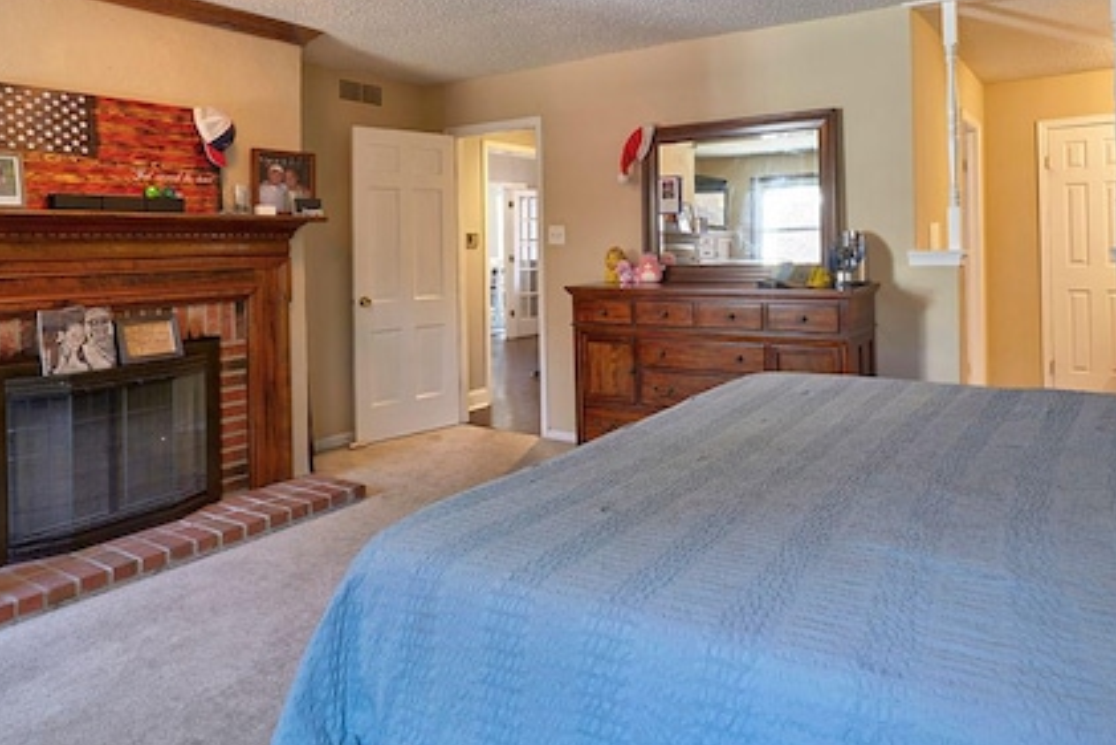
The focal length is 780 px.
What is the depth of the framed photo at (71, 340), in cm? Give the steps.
Opposite edges: (36, 342), (116, 342)
Actual span ≈ 31.7 cm
Apparent span = 116 − 36 = 80 px
Distance from the camera = focal length × actual span ÷ apparent span = 780 × 31.7 ÷ 80 = 309.1 cm
